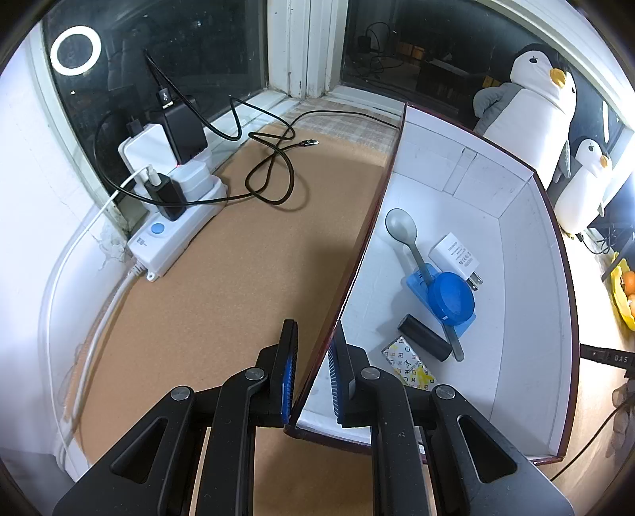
Q1. Between the white charger at 455,254 and the surface at 332,145, what's the distance? Report lengths in mm. Roughly is fine. Answer in a sentence.
A1. Between the white charger at 455,254 and the surface at 332,145, the distance is 229 millimeters.

Q2. Distance, the surface at 281,216 to the surface at 201,335? Report lengths in mm. Roughly is fine. Answer in a sentence.
A2. The vector from the surface at 281,216 to the surface at 201,335 has a length of 142 millimeters.

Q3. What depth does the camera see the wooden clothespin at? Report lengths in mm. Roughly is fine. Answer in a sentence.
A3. This photo doesn't show any wooden clothespin.

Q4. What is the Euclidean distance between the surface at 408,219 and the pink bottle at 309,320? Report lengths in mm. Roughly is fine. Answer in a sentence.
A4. I don't see the pink bottle anywhere in the frame.

Q5. Any blue round lid in view? Write 1 for yes and 0 for no.
A5. 1

Q6. Say the depth of the patterned card. Report lengths in mm. Roughly is fine. Answer in a sentence.
A6. From the viewpoint of this photo, the patterned card is 172 millimeters away.

